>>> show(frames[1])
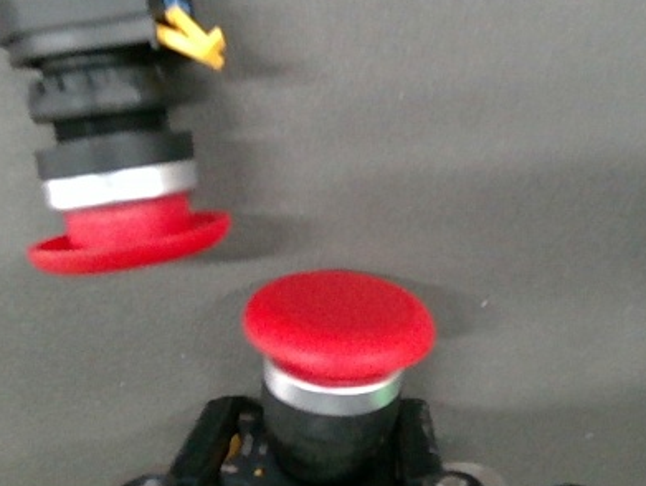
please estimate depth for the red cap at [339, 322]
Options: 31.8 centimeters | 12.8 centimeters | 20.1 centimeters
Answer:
12.8 centimeters
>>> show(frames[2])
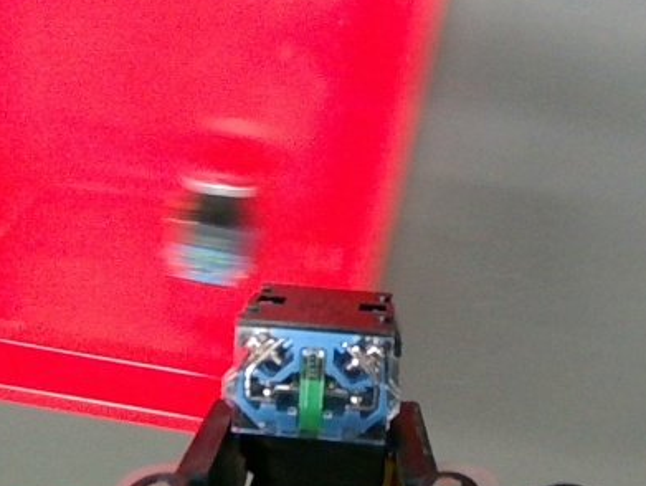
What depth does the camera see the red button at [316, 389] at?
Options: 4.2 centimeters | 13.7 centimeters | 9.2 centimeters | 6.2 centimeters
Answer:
13.7 centimeters
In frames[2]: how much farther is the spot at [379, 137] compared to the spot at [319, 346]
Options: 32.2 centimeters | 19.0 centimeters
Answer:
19.0 centimeters
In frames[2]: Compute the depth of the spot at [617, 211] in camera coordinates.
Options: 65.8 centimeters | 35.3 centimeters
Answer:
35.3 centimeters
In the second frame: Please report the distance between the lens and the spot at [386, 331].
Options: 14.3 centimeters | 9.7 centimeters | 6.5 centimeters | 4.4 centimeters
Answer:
14.3 centimeters
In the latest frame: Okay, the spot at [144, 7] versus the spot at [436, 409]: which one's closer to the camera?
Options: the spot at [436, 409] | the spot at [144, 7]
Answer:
the spot at [144, 7]
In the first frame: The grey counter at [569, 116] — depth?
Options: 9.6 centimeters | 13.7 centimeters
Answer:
13.7 centimeters
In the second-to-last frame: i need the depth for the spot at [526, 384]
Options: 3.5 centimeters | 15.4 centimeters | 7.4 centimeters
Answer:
15.4 centimeters
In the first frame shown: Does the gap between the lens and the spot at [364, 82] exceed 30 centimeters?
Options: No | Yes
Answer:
No
